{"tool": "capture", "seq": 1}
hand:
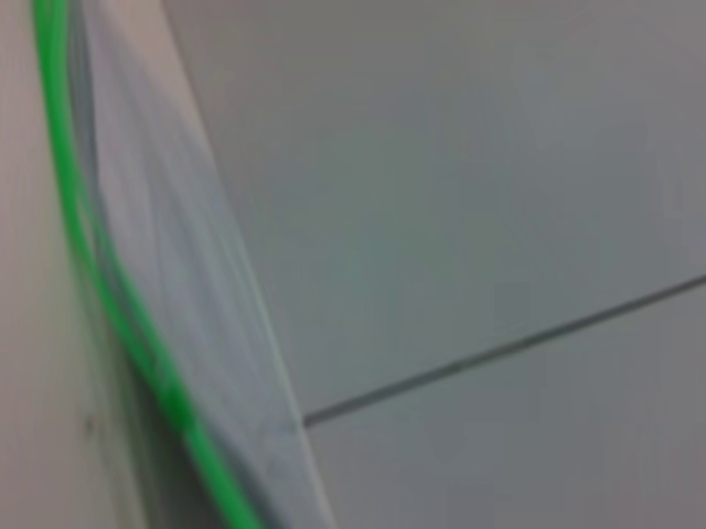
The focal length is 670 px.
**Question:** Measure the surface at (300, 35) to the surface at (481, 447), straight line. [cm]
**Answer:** ~36.6 cm

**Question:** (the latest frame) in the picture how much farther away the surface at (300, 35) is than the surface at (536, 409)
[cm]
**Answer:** ~10.5 cm

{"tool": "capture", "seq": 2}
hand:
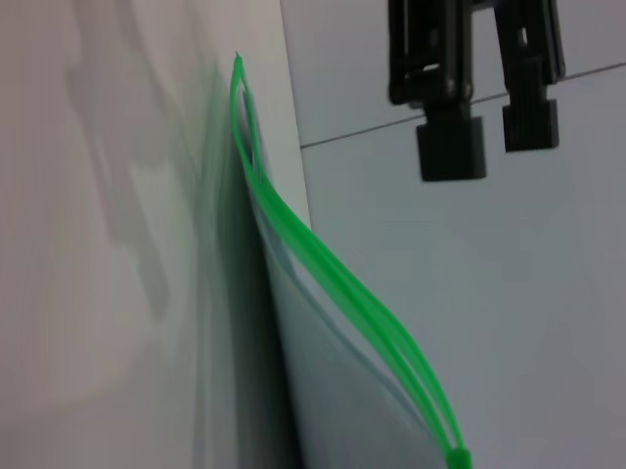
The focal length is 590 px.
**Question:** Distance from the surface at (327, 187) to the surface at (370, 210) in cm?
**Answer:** ~4.9 cm

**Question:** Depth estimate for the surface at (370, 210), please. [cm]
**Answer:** ~56.0 cm

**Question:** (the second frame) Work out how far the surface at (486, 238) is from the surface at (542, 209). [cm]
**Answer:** ~5.3 cm

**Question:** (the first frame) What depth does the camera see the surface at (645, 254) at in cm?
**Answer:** ~48.3 cm

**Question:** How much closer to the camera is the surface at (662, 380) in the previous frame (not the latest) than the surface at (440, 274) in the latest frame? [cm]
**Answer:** 7.3 cm

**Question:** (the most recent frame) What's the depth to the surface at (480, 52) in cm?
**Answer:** ~52.9 cm

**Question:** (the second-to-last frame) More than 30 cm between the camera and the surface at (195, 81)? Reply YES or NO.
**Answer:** YES

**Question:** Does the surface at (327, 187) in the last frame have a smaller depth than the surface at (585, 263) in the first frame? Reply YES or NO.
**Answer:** NO

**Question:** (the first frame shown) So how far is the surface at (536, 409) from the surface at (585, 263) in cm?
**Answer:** ~11.1 cm

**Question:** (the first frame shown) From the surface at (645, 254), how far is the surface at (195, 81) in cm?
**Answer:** ~38.6 cm

